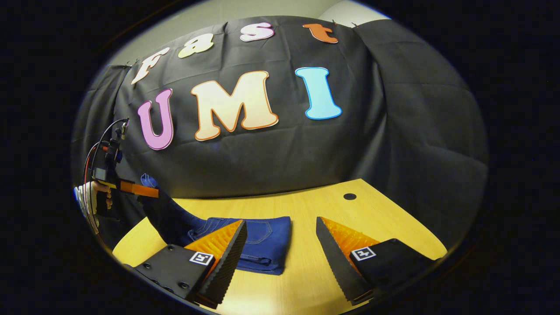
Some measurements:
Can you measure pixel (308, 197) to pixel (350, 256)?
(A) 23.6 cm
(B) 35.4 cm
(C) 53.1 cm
C
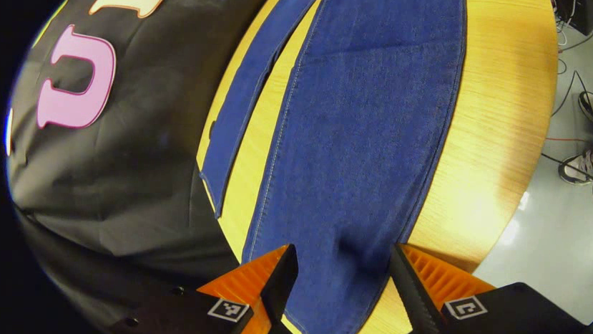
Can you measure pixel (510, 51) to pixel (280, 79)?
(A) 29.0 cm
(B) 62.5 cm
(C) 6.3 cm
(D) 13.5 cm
A
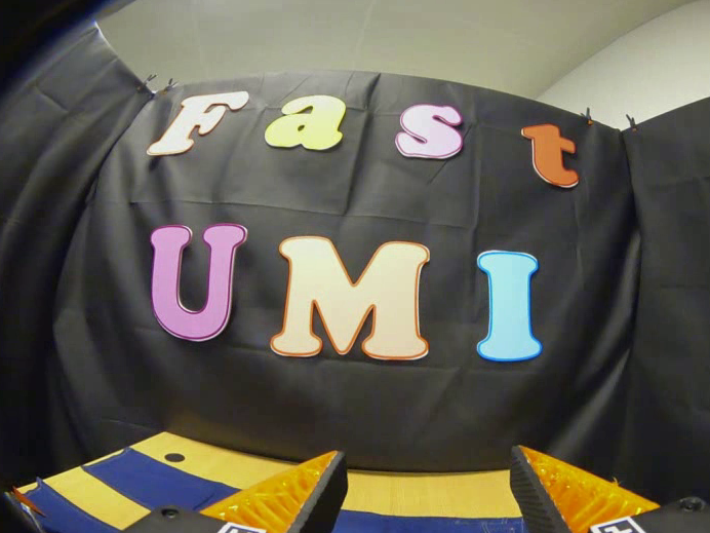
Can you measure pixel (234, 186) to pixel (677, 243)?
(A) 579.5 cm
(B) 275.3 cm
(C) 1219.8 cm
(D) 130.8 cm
D
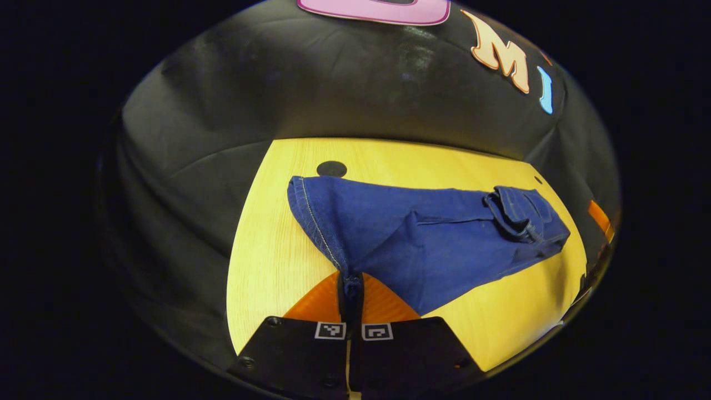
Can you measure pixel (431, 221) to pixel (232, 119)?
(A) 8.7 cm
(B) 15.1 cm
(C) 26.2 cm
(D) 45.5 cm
D
